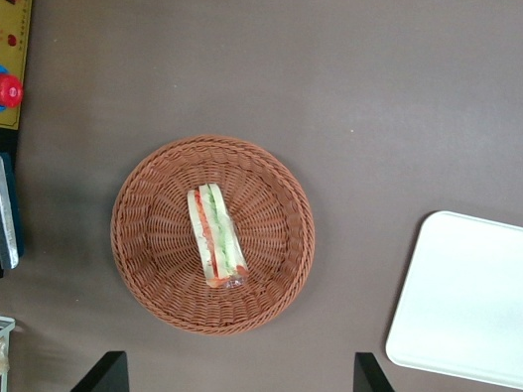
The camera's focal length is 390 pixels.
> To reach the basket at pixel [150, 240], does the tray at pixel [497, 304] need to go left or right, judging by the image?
left
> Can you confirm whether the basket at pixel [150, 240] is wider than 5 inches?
yes
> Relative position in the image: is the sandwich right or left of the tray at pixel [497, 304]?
left
